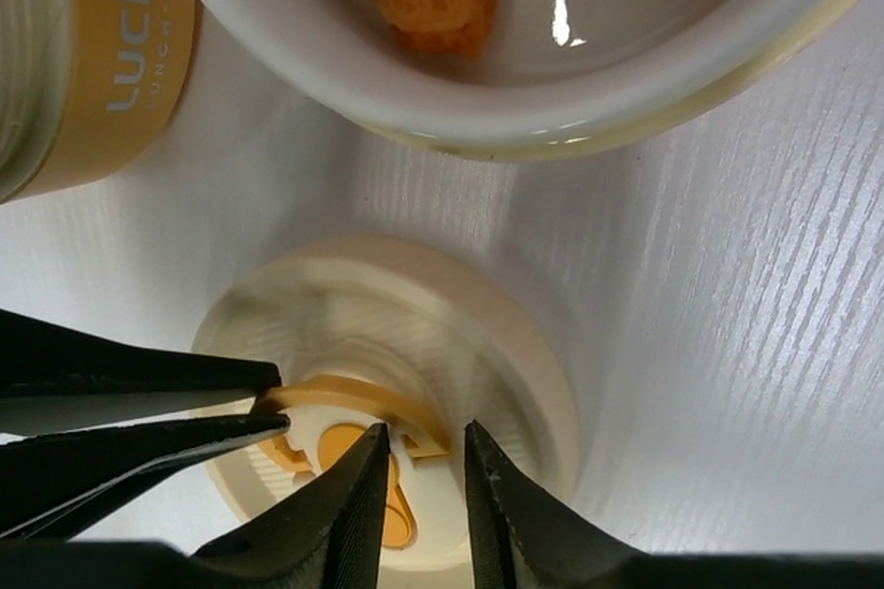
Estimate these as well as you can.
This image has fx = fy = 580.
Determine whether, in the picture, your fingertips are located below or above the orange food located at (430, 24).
below
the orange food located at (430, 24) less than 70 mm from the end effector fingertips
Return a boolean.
false
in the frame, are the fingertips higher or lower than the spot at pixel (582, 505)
higher
